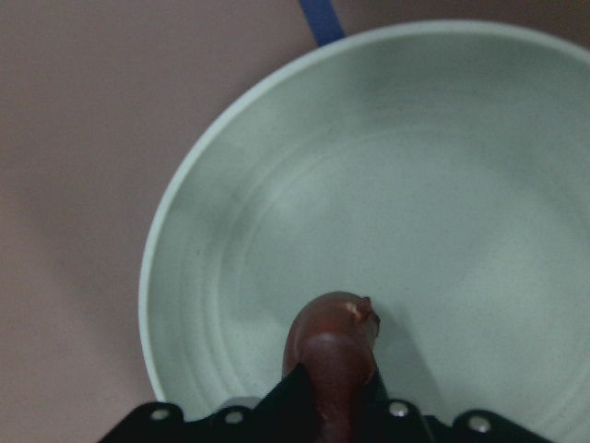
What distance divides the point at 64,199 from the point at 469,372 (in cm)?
17.3

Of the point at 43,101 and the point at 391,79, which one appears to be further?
the point at 43,101

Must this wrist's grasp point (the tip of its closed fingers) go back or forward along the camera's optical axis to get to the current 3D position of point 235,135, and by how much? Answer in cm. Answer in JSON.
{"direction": "back", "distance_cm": 2.5}

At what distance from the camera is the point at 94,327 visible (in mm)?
179

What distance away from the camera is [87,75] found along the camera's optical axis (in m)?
0.15

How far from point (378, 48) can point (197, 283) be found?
0.331 feet

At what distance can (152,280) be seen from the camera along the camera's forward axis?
14.6cm

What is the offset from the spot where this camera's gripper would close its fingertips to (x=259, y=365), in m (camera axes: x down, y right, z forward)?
(0.000, -0.028, 0.012)

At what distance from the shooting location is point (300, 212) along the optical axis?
15.8cm

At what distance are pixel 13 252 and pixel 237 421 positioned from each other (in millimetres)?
126

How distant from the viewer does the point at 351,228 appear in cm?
15.8

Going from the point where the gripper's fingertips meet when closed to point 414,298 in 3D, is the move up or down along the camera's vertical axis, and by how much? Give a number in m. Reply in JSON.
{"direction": "up", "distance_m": 0.029}

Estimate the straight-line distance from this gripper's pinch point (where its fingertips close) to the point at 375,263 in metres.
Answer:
0.05

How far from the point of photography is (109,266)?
0.17 m

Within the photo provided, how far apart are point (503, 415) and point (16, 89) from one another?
0.23 meters

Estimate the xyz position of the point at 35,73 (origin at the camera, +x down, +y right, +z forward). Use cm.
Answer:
(-5.4, -9.5, 15.5)

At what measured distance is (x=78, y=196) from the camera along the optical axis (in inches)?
6.51

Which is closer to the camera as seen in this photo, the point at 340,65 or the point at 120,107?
the point at 340,65

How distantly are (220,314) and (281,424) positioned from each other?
6.5 centimetres

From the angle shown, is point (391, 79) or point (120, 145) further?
point (120, 145)

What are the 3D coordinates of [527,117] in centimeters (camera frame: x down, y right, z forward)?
(-3.4, 7.5, 14.0)

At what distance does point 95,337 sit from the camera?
0.592 feet

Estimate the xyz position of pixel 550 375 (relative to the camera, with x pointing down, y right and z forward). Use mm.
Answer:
(60, 100, 168)

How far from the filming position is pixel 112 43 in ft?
0.49

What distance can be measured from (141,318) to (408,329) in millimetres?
100
